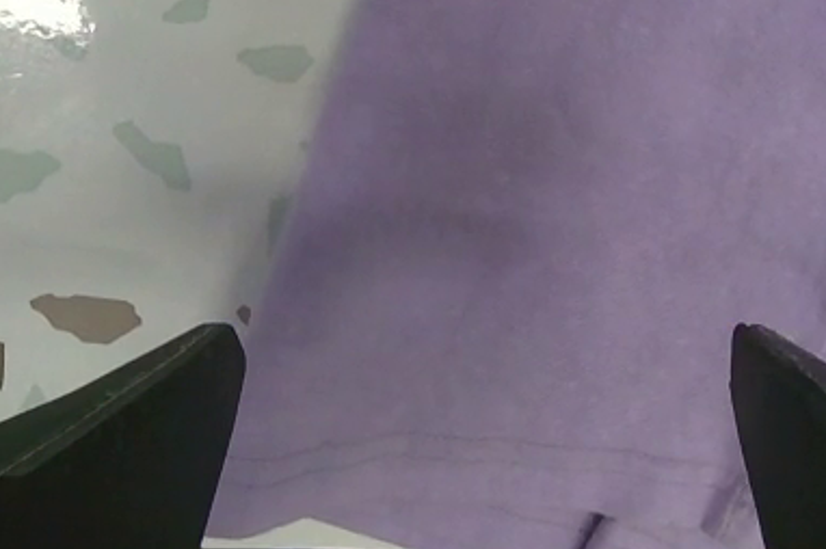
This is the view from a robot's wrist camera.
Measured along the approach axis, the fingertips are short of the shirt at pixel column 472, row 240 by 4 cm.
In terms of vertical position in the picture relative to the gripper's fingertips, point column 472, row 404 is further down.
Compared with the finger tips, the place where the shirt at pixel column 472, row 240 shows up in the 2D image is higher.
